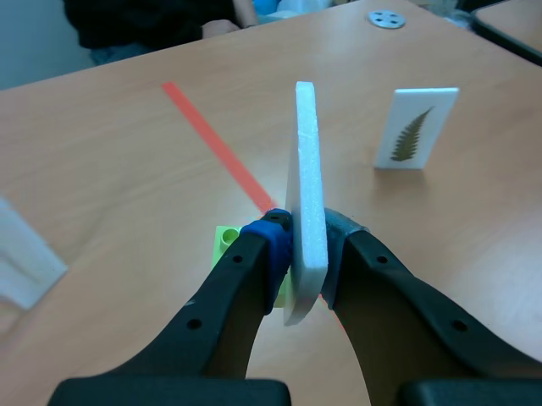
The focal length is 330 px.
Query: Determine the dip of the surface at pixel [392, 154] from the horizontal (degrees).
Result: 79
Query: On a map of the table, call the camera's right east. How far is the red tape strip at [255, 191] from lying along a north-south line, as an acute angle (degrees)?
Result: 38
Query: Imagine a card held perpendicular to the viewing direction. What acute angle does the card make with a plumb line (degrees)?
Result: 53
